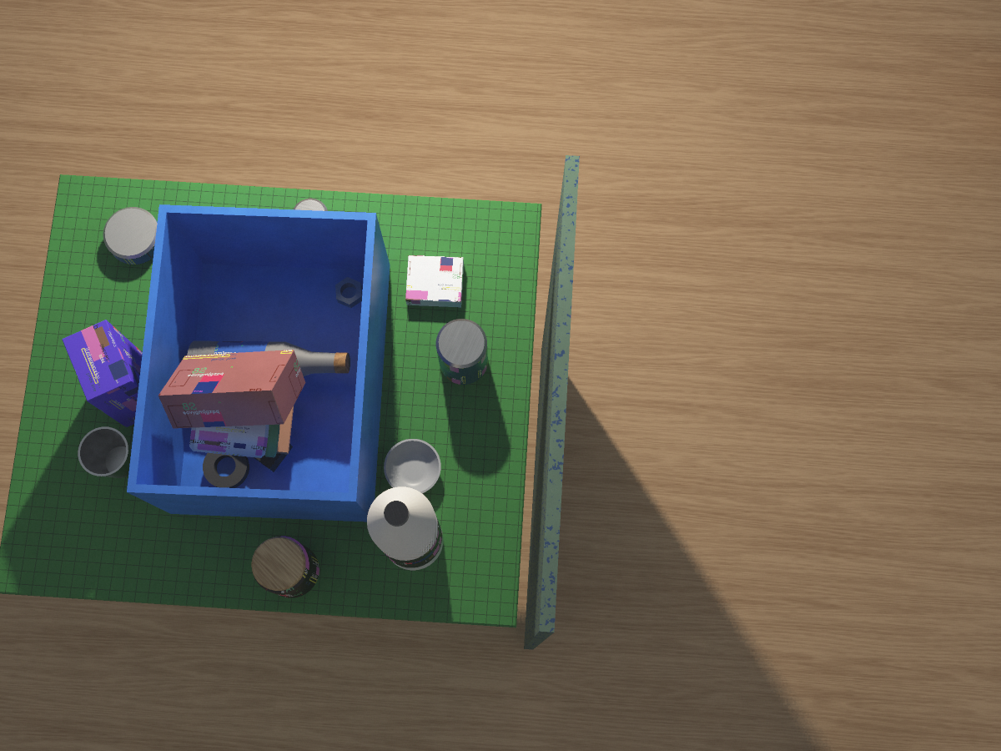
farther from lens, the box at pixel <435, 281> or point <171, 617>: point <171, 617>
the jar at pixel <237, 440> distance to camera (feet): 5.6
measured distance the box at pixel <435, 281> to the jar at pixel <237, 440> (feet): 1.3
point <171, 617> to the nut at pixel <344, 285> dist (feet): 3.8
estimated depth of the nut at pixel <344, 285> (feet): 6.2
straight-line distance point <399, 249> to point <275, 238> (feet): 0.7
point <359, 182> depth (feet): 9.6
